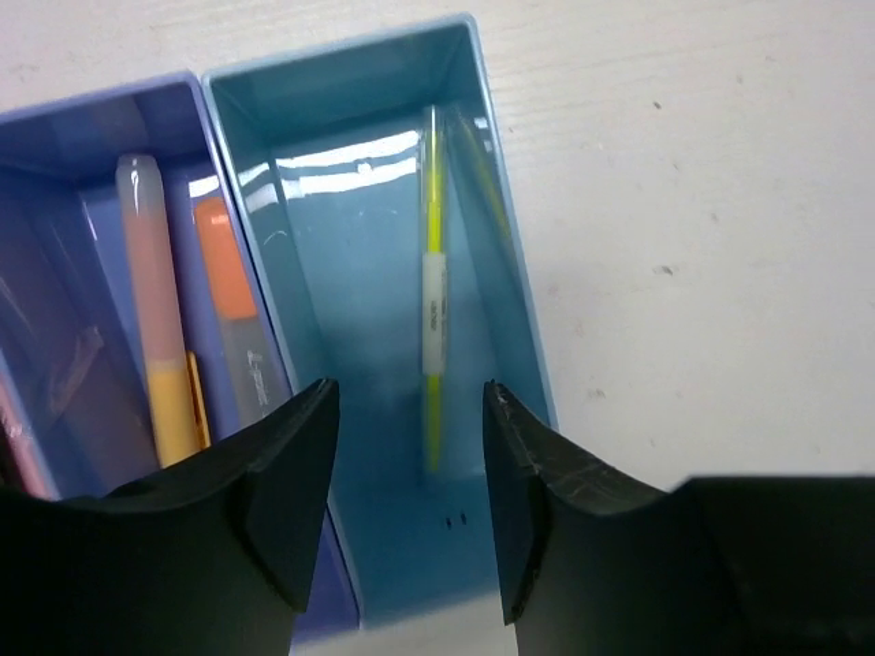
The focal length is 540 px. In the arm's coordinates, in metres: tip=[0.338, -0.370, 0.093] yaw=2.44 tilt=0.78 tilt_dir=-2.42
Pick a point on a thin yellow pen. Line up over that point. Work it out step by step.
Thin yellow pen: pixel (432, 315)
Going straight down, the gripper lands at: (390, 352)
Error right in the image ≈ 0.018 m
Error up in the image ≈ 0.015 m
Image right, in the arm's axes = (cos(yaw), sin(yaw)) = (cos(2.44), sin(2.44)) = (-0.764, 0.645)
Image up, in the arm's axes = (-sin(yaw), cos(yaw)) = (-0.645, -0.764)
Move = error right × image right + error up × image up = 0.018 × (-0.764, 0.645) + 0.015 × (-0.645, -0.764) = (-0.023, 0.000) m
Target = tip + move = (0.338, -0.370) + (-0.023, 0.000) = (0.315, -0.370) m
Length of the move = √((-0.023)² + 0.000²) = 0.023 m
Already lined up (within 0.02 m)? 0.023 ≥ 0.02, so no
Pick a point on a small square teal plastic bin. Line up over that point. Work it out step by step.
Small square teal plastic bin: pixel (349, 342)
Going straight down, the gripper lands at: (390, 352)
Error right in the image ≈ -0.017 m
Error up in the image ≈ 0.004 m
Image right, in the arm's axes = (cos(yaw), sin(yaw)) = (cos(2.44), sin(2.44)) = (-0.764, 0.645)
Image up, in the arm's axes = (-sin(yaw), cos(yaw)) = (-0.645, -0.764)
Move = error right × image right + error up × image up = -0.017 × (-0.764, 0.645) + 0.004 × (-0.645, -0.764) = (0.010, -0.014) m
Target = tip + move = (0.338, -0.370) + (0.010, -0.014) = (0.348, -0.384) m
Length of the move = √(0.010² + (-0.014)²) = 0.017 m
Already lined up (within 0.02 m)? 0.017 < 0.02, so yes
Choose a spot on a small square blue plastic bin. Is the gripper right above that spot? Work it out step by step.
Small square blue plastic bin: pixel (82, 151)
Going straight down, the gripper lands at: (390, 352)
Error right in the image ≈ -0.099 m
Error up in the image ≈ 0.071 m
Image right, in the arm's axes = (cos(yaw), sin(yaw)) = (cos(2.44), sin(2.44)) = (-0.764, 0.645)
Image up, in the arm's axes = (-sin(yaw), cos(yaw)) = (-0.645, -0.764)
Move = error right × image right + error up × image up = -0.099 × (-0.764, 0.645) + 0.071 × (-0.645, -0.764) = (0.030, -0.118) m
Target = tip + move = (0.338, -0.370) + (0.030, -0.118) = (0.368, -0.488) m
Length of the move = √(0.030² + (-0.118)²) = 0.122 m
Lined up (within 0.02 m)? 0.122 ≥ 0.02, so no
